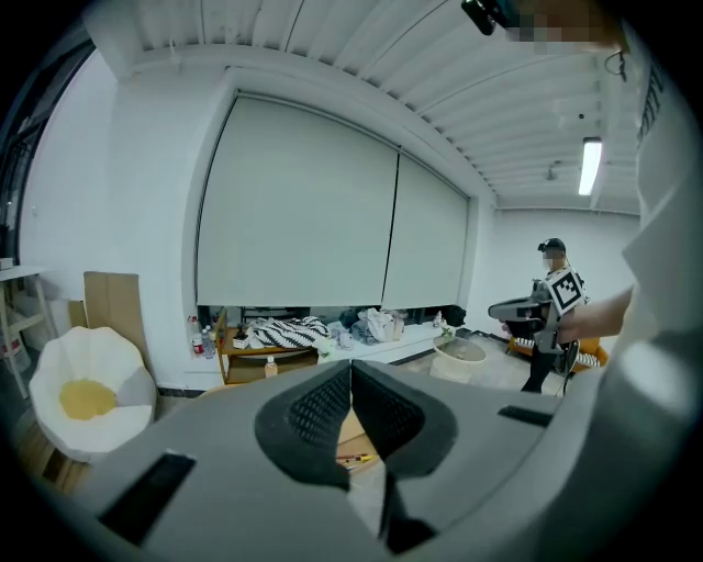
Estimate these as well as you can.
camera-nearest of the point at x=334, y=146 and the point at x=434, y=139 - the point at x=334, y=146
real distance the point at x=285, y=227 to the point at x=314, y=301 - 0.69 m
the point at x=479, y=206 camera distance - 2.43 m
